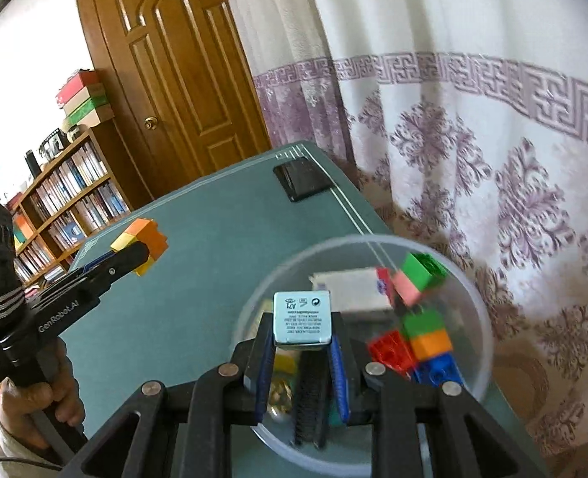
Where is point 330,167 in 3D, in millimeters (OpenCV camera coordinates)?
(71, -141, 493)

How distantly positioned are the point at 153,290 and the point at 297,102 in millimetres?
533

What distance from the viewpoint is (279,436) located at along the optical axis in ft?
0.491

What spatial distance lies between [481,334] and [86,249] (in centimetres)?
90.6

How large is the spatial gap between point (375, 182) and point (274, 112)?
1.221 feet

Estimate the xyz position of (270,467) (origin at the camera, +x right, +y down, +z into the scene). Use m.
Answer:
(-0.021, 0.186, 0.149)

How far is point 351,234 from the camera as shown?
0.338m

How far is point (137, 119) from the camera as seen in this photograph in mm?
1097

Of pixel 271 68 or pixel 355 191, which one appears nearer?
pixel 355 191

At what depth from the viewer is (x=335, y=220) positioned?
366 mm

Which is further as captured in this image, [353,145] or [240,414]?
[353,145]

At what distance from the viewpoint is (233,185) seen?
557mm

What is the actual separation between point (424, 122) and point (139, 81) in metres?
1.360

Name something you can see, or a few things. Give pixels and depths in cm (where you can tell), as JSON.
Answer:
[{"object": "bookshelf", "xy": [66, 191]}, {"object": "white card", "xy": [347, 291], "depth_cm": 23.3}, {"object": "small pale-blue printed box", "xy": [303, 319], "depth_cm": 10.6}, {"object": "bowl", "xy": [263, 295], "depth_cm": 25.2}]

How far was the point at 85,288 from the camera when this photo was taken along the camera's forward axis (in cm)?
11.9

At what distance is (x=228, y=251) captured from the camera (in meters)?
0.380

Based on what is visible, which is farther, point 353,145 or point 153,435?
point 353,145

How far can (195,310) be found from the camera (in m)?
0.308
